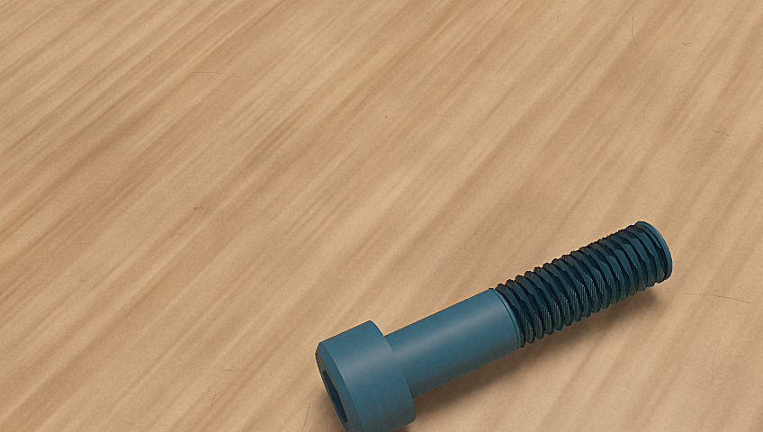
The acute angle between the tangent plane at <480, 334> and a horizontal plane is 39 deg.
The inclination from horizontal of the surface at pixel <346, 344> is 17 deg.
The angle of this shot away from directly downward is 42 deg.
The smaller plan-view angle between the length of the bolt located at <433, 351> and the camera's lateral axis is 26 deg.
